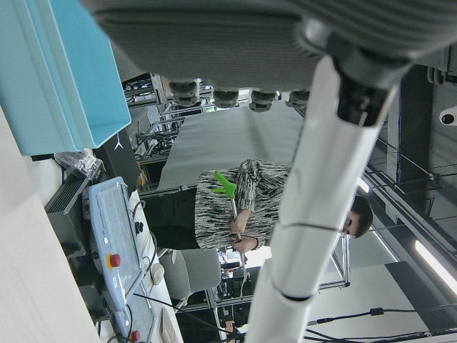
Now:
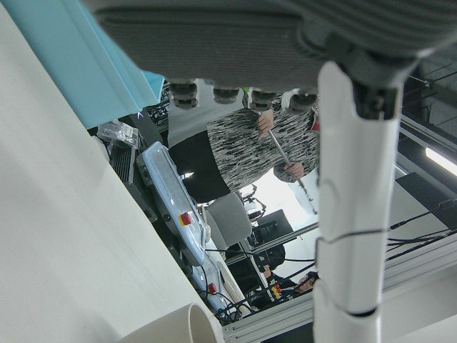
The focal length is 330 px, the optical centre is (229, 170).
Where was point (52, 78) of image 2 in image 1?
[1, 104]
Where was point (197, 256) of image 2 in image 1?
[116, 301]
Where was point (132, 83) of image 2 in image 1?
[74, 125]
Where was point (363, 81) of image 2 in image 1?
on the gripper
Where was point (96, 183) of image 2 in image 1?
[6, 210]
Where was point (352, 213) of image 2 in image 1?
moved
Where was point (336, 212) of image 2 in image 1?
moved
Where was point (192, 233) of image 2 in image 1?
[120, 276]
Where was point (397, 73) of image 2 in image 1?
on the gripper
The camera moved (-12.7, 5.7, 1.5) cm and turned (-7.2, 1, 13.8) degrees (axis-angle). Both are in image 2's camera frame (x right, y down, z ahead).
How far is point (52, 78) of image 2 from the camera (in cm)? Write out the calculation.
Same point in image 1: (1, 104)
Lens distortion: small
With the camera's turn undone = (1, 104) rotated by (7.2, -1, -13.8) degrees = (-28, 119)
Parallax in x = -28 - 52 = -80 px
Pixels from centre = -28 - 229 = -257 px
Depth = (focal length * move right - pixels from centre * move ahead) / parallax = (330 * (-12.7) - (-257) * 1.5) / (-80) = (-4191 - (-385.5)) / (-80) = -3805.5 / (-80) = 47.6 cm
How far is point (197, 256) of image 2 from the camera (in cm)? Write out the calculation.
Same point in image 1: (116, 301)
Lens distortion: small
With the camera's turn undone = (116, 301) rotated by (7.2, -1, -13.8) degrees = (143, 278)
Parallax in x = 143 - 197 = -54 px
Pixels from centre = 143 - 229 = -86 px
Depth = (focal length * move right - pixels from centre * move ahead) / parallax = (330 * (-12.7) - (-86) * 1.5) / (-54) = (-4191 - (-129)) / (-54) = -4062 / (-54) = 75.2 cm
